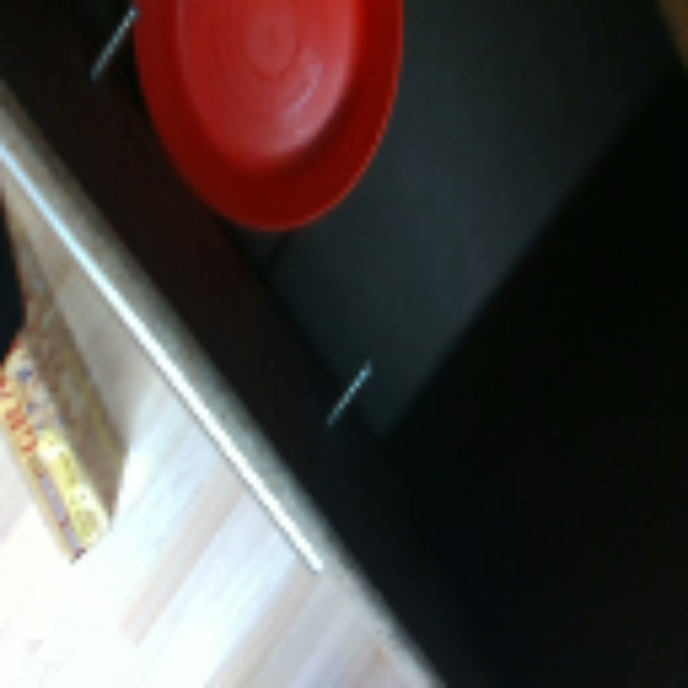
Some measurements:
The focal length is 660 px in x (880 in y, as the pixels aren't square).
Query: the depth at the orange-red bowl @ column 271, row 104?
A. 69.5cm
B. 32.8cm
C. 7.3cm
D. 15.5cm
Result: B
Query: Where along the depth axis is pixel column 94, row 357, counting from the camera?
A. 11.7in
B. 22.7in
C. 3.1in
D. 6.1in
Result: B
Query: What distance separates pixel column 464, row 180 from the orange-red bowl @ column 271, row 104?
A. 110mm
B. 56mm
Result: A
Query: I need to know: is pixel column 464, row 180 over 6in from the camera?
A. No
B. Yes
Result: B
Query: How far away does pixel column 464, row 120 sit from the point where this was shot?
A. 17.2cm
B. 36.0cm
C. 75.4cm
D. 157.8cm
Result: B
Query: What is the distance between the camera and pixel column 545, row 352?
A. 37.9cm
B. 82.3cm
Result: A
